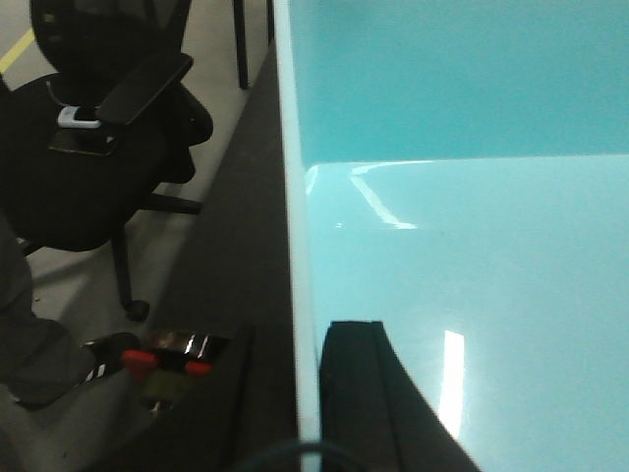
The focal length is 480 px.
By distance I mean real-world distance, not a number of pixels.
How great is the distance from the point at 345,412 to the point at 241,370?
21 millimetres

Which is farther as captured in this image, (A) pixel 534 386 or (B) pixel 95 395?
(B) pixel 95 395

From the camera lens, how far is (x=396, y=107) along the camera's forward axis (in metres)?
0.218

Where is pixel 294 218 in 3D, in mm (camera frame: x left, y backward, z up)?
(2, -113, -1)

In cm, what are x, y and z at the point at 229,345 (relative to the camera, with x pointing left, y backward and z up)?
(1.5, -9.9, -2.7)

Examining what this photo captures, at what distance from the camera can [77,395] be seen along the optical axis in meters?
1.236

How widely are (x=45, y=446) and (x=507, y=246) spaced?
50.72 inches

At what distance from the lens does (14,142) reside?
1.120m

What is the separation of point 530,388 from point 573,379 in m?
0.018

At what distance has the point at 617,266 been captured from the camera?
0.211 m

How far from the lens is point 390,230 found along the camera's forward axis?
232 millimetres

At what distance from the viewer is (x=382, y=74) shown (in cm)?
20.7

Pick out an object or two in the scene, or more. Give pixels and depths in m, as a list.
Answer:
- blue bin (473, 197): 0.227 m

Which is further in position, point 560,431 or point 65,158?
point 65,158

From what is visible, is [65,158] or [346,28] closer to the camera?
[346,28]

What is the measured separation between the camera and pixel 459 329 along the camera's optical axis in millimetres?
216

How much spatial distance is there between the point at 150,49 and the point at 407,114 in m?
0.987

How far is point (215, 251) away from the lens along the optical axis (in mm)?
536
